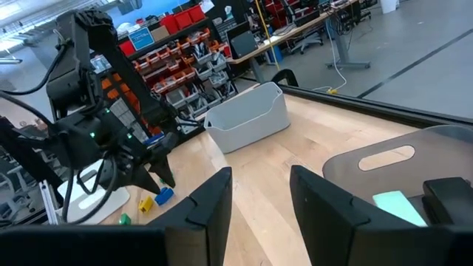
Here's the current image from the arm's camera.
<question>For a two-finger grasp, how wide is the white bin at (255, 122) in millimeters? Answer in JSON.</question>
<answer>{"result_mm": 179}</answer>
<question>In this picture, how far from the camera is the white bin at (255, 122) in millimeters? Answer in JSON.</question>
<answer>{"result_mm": 532}</answer>
